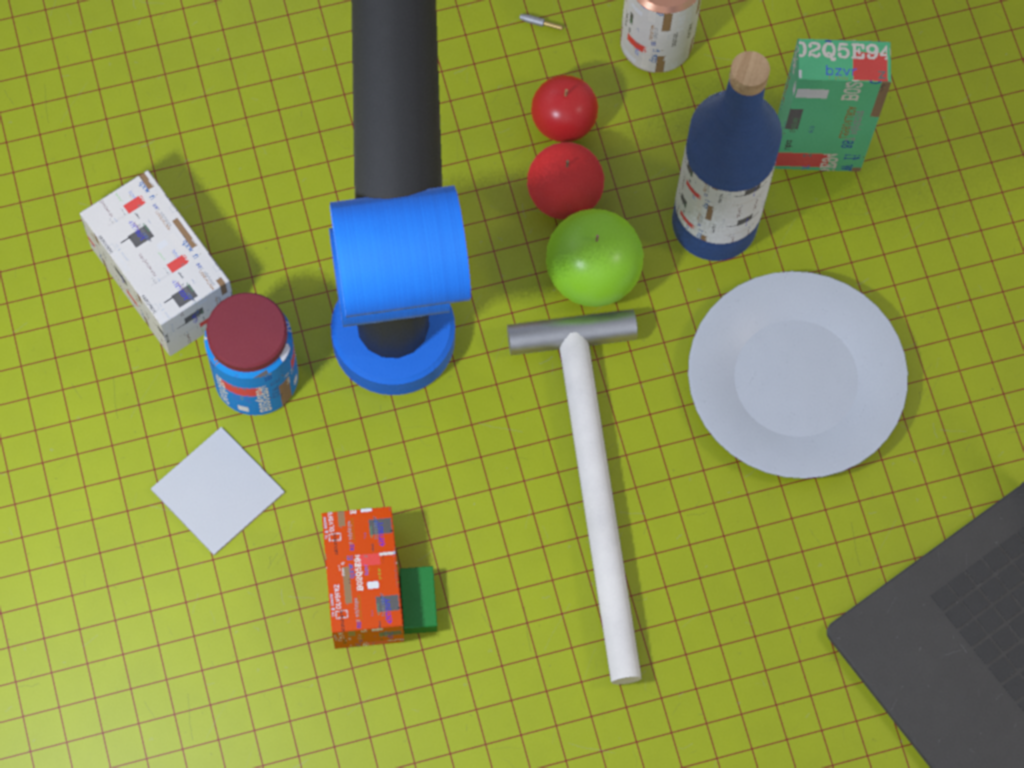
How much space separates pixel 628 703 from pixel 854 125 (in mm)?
531

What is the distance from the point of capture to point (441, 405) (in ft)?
7.427

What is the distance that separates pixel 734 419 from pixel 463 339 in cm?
24.5

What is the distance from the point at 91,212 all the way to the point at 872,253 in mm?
681

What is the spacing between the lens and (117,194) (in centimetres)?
224.1

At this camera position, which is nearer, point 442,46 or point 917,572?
point 917,572

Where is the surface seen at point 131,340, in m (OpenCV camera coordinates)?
(-0.330, -0.038, 2.278)

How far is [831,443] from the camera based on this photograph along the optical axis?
224.9 cm

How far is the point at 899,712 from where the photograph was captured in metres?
2.169

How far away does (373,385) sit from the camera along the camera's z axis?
2246 millimetres

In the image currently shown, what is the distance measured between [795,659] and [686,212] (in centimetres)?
39.1

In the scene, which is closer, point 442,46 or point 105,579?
point 105,579

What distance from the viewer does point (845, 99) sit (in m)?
2.209

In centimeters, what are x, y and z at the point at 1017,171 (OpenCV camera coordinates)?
(45.2, -19.0, 234.9)

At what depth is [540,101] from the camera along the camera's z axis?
2311 millimetres

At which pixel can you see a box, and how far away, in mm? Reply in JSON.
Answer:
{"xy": [156, 261], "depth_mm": 2221}

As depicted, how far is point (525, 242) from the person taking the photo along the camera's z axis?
91.20 inches
